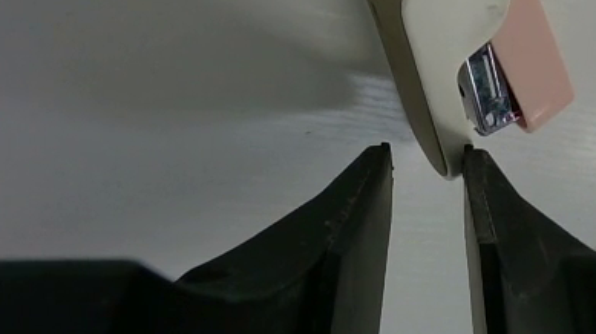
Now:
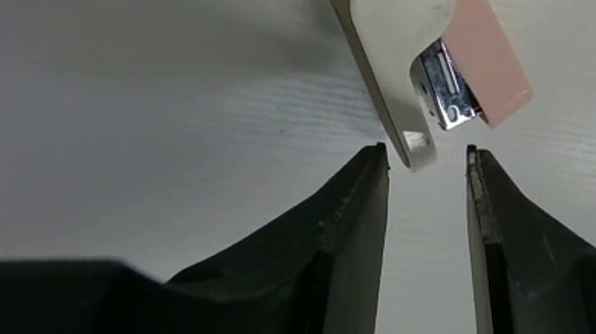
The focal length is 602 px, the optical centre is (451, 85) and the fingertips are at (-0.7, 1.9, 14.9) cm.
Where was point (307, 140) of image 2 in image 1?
[333, 141]
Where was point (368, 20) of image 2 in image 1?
[420, 21]
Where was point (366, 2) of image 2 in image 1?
[420, 1]
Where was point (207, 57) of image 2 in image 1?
[232, 57]
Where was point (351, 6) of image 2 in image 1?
[403, 6]
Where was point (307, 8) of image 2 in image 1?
[339, 4]
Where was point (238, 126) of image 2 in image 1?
[261, 130]
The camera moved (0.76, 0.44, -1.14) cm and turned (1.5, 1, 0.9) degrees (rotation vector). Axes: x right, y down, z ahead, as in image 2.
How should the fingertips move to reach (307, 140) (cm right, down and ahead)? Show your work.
Match in image 1: (333, 141)
Lens distortion: small
Corrected for the turn = (333, 141) rotated by (-1.5, -1, -0.9) degrees = (323, 159)
Shift in y = 159 - 140 = 19 px
Pixels from centre = 159 - 85 = 74 px
Depth = (focal length × move down - pixels from centre × move ahead) / shift = (602 × 0.44 - 74 × (-1.14)) / 19 = (264.88 - (-84.36)) / 19 = 349.24 / 19 = 18.4 cm
Right of the camera = (x - centre x) × depth / focal length = (307 - 451) × 18.4 / 602 = -4.4 cm
Down from the camera = (y - centre y) × depth / focal length = (140 - 85) × 18.4 / 602 = 1.7 cm
Offset = (right, down, depth) - fingertips = (-4.4, 1.7, 18.4) - (-0.7, 1.9, 14.9) = (-3.7, -0.2, 3.5) cm
Between the fingers? no
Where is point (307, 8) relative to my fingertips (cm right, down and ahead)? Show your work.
Match in image 1: (339, 4)
Lens distortion: small, but the point shifts too little to triangulate reliably
Estimated depth ≈ 15.8 cm
Right of the camera = (x - centre x) × depth / focal length = (307 - 451) × 15.8 / 602 = -3.8 cm
Down from the camera = (y - centre y) × depth / focal length = (8 - 85) × 15.8 / 602 = -2.0 cm
Offset = (right, down, depth) - fingertips = (-3.8, -2.0, 15.8) - (-0.7, 1.9, 14.9) = (-3.1, -3.9, 0.9) cm
Between the fingers? no
